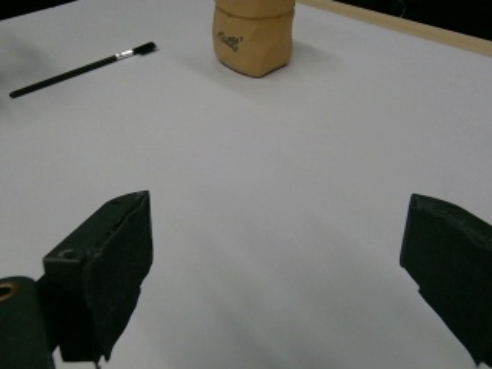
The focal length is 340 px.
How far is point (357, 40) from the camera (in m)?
0.388
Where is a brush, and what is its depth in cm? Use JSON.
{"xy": [79, 73], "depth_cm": 36.2}
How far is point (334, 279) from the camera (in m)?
0.184
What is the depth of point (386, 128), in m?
0.272
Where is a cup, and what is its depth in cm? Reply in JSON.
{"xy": [254, 37], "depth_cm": 30.9}
